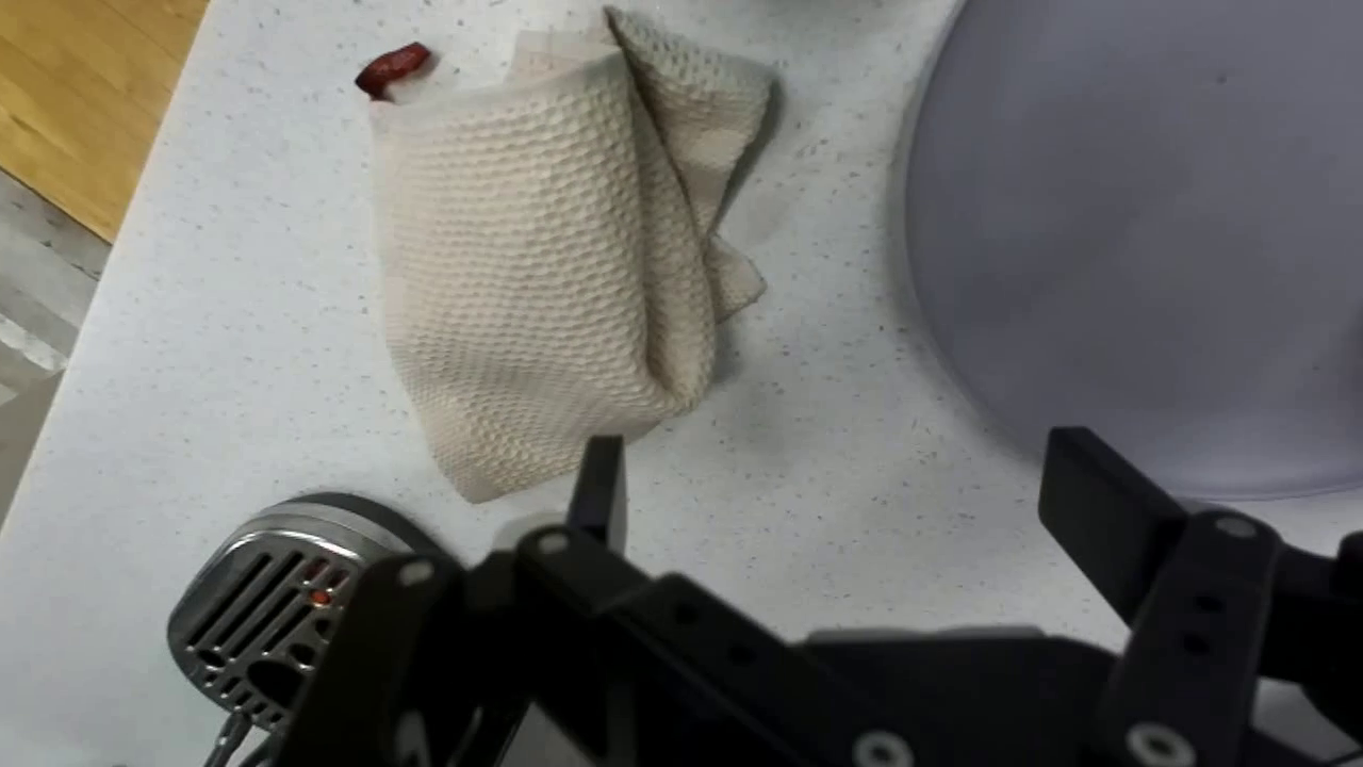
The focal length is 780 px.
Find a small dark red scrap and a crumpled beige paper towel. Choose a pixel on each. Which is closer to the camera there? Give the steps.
Small dark red scrap: at (392, 69), depth ~ 29.1 cm
Crumpled beige paper towel: at (543, 255), depth ~ 25.6 cm
Compare the depths: 25.6 < 29.1
Closer to the camera: crumpled beige paper towel
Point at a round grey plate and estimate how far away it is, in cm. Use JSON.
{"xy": [1128, 246], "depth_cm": 28.7}
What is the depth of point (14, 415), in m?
1.22
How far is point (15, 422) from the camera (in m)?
1.21
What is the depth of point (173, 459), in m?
0.43
